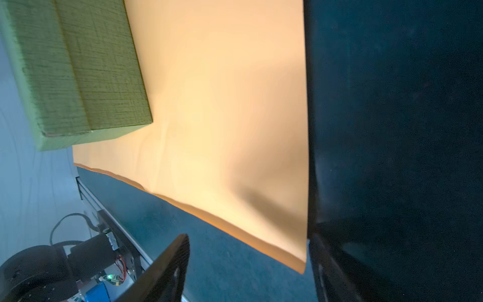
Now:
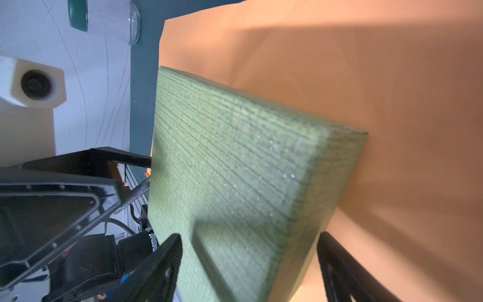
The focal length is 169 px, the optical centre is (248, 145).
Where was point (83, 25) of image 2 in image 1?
out of view
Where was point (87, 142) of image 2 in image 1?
[21, 163]
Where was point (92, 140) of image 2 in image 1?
[27, 160]
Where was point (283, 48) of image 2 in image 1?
out of view
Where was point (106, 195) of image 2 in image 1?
moved
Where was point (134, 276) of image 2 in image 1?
on the gripper
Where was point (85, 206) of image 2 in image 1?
moved
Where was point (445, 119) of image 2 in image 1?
out of view
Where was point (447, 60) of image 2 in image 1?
out of view
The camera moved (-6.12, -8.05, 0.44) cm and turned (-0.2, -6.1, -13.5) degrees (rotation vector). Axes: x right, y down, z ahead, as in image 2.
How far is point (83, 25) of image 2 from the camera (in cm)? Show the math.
Match in image 1: out of view, so can't triangulate
Estimated depth ~ 33.5 cm
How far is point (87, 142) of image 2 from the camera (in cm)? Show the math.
Match in image 1: (21, 163)
Lens distortion: small
Corrected for the turn = (21, 163) rotated by (0.2, 6.1, 13.5) degrees = (67, 115)
Disparity in y = 115 - 142 = -27 px
Pixels from centre = 115 - 145 = -30 px
Depth = (focal length * move down - pixels from centre * move ahead) / disparity = (169 * (-8.05) - (-30) * 0.44) / (-27) = (-1360.45 - (-13.2)) / (-27) = -1347.25 / (-27) = 49.9 cm
